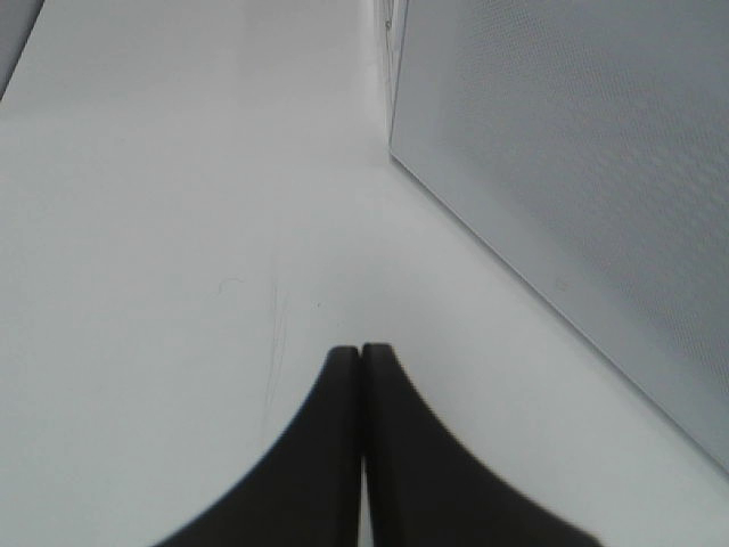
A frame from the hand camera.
the spot at pixel [526, 106] camera range (centimetres) ... 31.4
depth reading for the spot at pixel [720, 320] (centimetres) ... 28.5
camera-nearest of the spot at pixel [260, 26] and the spot at pixel [96, 425] ... spot at pixel [96, 425]
the spot at pixel [286, 528] z distance from camera (centimetres) ... 6.1
direct distance the spot at pixel [260, 26]–the spot at pixel [96, 425] (centimetres) ... 39.2
range to the spot at pixel [545, 377] (centimetres) ... 37.7
depth of the spot at pixel [563, 303] (centimetres) ... 38.8
direct distance the spot at pixel [720, 320]–the spot at pixel [526, 106] (centimetres) ... 14.8
